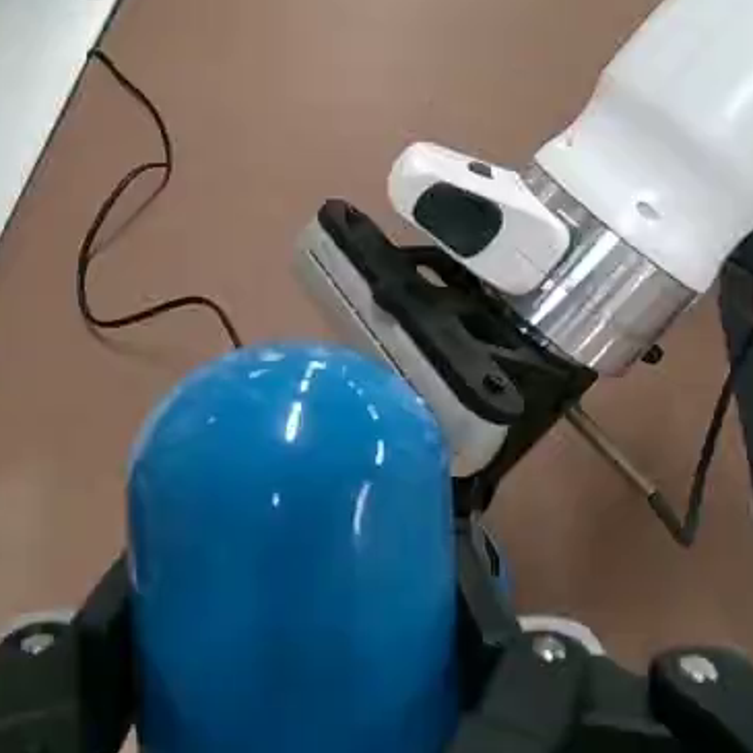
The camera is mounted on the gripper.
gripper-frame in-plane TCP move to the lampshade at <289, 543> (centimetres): left by 0.1 and up by 2.1
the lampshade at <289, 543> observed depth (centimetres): 11.7
